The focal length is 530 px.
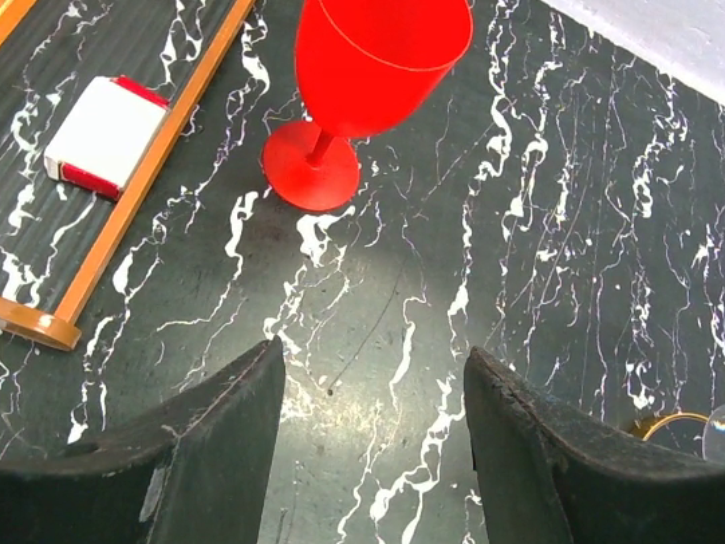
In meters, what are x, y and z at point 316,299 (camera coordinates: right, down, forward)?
(-0.032, 0.020, 0.374)

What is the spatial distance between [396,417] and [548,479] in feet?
0.999

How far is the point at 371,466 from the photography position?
1.154ft

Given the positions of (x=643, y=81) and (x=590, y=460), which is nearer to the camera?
(x=590, y=460)

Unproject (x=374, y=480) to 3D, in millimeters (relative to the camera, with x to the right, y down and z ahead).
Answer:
(8, 141, 350)

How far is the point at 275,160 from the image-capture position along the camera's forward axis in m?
0.392

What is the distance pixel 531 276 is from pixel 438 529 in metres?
0.215

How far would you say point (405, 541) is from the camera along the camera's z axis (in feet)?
1.129

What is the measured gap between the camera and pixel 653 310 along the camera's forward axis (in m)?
0.479

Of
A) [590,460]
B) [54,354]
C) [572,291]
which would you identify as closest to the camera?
[590,460]

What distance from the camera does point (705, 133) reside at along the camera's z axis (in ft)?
1.922

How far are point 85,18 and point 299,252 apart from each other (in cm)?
22.1

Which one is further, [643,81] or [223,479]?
[643,81]

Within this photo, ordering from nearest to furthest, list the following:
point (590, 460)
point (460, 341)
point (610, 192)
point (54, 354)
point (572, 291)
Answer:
point (590, 460)
point (54, 354)
point (460, 341)
point (572, 291)
point (610, 192)

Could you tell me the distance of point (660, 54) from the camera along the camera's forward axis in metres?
0.586

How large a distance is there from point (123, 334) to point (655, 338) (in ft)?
1.451

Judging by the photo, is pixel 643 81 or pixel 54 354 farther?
pixel 643 81

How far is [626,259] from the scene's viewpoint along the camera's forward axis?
0.486 metres

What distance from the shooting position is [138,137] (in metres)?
0.342

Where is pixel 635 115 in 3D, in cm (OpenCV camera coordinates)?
(29.1, -16.6, 55.2)

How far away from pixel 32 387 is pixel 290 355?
15.1 centimetres

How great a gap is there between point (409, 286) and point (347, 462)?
0.136 meters

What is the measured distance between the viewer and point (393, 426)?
1.197ft
